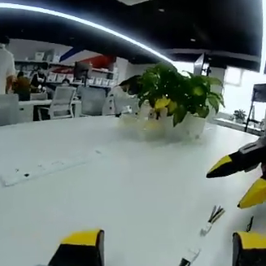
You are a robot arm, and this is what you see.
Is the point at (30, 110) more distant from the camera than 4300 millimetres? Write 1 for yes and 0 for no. 0
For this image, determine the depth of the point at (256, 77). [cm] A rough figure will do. approximately 417 centimetres
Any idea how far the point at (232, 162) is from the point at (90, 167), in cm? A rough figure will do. approximately 28 centimetres
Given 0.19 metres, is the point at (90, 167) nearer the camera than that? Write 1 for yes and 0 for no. 0
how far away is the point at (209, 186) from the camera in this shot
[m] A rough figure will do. approximately 0.31 metres
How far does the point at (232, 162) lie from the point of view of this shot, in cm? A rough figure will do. approximately 21 centimetres
